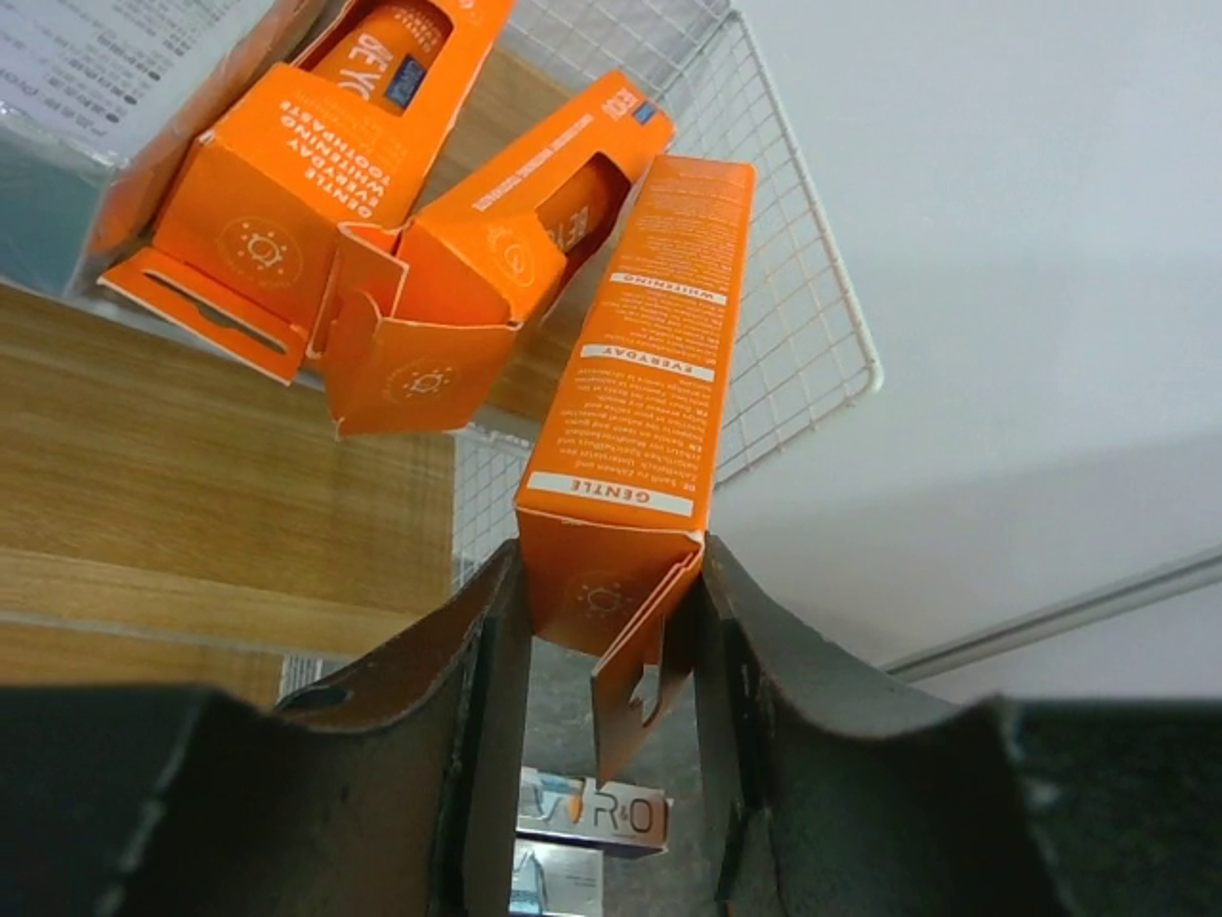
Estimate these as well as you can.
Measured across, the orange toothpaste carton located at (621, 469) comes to 3.1 cm.
